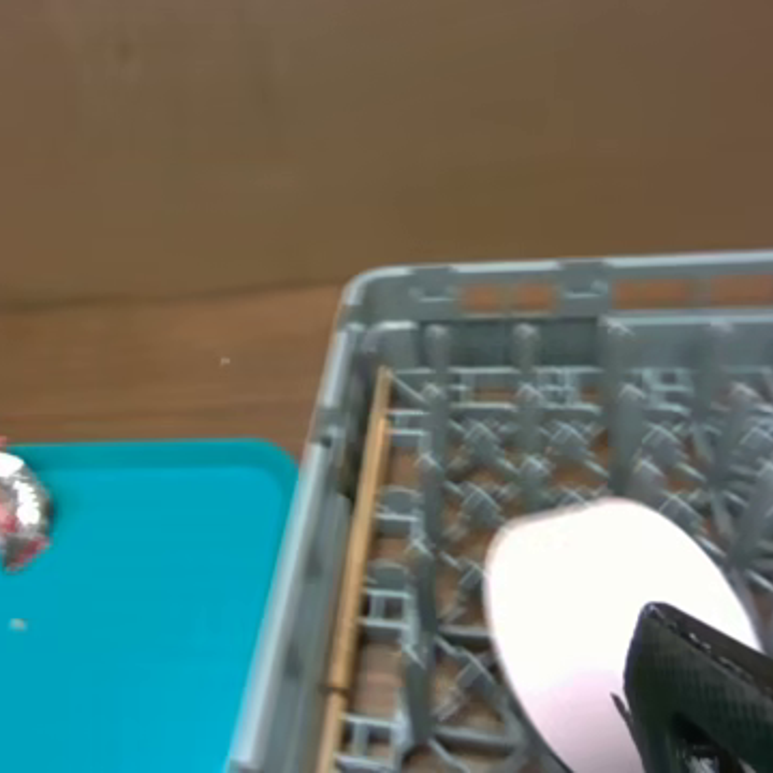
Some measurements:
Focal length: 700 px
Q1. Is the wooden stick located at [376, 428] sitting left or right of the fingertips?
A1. Right.

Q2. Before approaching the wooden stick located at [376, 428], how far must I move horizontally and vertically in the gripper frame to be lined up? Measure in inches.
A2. 2.1 inches right, then 5.8 inches down.

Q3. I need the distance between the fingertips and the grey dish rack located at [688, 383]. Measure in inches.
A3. 17.3 inches.

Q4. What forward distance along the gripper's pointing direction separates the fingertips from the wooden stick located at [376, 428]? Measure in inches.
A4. 13.2 inches.

